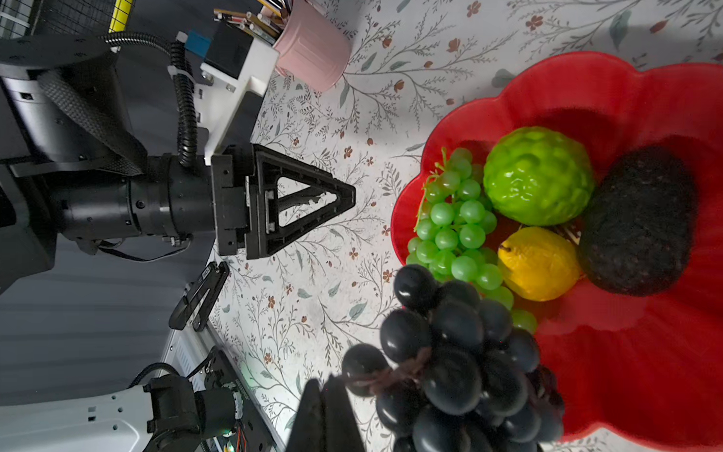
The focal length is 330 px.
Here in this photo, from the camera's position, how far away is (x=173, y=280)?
69.2cm

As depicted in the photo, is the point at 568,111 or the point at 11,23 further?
the point at 11,23

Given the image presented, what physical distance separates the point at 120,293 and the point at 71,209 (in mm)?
542

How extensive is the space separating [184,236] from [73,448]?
0.29 meters

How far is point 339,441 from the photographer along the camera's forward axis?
72 mm

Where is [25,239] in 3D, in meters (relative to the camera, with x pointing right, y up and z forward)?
(-0.199, -0.007, 0.173)

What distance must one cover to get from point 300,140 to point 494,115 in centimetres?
32.5

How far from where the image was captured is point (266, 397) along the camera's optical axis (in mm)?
480

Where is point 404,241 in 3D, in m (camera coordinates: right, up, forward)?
(0.039, -0.013, 0.328)

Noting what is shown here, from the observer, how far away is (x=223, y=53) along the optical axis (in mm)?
209

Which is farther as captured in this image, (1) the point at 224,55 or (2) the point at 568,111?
(2) the point at 568,111

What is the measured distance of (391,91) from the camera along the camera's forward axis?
42.7cm

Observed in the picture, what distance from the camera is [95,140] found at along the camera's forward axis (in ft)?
0.57

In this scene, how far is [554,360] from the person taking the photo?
267 millimetres

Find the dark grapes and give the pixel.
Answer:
(458,376)

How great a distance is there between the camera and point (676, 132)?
0.781 feet

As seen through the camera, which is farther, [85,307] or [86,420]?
[85,307]

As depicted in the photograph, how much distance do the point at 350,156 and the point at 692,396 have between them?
1.196 ft
